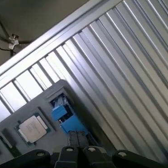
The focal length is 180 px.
In reality, the chip near (34, 129) is 47 mm wide.
Of the chip near (34, 129) and the disk near (62, 112), the one nearer the lens is the disk.
